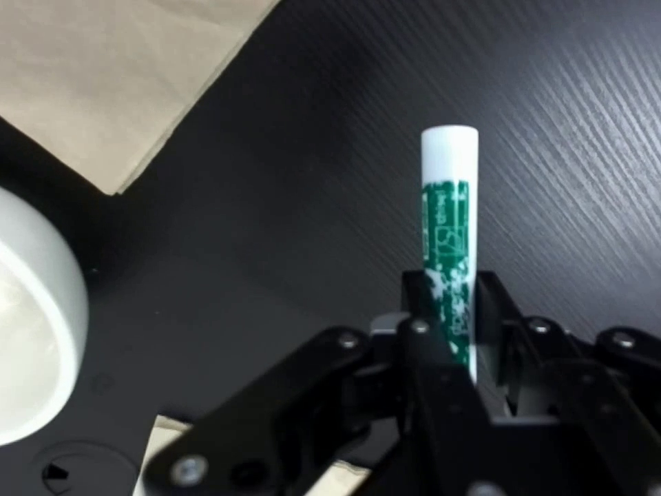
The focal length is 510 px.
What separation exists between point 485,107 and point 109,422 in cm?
27.9

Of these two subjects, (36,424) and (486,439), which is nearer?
(486,439)

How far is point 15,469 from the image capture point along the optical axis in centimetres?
33.4

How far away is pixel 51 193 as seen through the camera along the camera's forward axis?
0.24 metres

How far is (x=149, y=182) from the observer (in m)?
0.23

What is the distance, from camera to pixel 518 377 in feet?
0.40

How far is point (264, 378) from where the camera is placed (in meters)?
0.11

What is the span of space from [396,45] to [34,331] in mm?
218

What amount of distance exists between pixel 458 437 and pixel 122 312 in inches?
9.05

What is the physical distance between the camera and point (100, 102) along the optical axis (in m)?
0.21

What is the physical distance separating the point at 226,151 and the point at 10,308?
0.14 m

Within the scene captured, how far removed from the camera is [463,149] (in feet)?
0.53

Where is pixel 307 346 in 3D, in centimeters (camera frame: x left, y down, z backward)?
(0.5, 2.3, -11.9)

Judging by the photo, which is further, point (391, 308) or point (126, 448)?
point (126, 448)

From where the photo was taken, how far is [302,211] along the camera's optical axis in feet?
0.79

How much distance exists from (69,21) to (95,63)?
0.055 ft

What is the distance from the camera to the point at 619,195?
23.6 cm

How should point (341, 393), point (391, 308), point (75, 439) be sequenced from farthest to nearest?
point (75, 439), point (391, 308), point (341, 393)

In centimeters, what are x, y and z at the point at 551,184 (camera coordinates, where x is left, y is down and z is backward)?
(-10.5, -3.0, -23.4)

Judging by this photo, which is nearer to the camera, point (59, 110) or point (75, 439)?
point (59, 110)

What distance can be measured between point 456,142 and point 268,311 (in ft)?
0.49

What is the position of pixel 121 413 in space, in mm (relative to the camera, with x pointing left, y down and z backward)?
(125, 99, -309)

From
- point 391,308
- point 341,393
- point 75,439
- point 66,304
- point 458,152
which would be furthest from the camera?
point 75,439
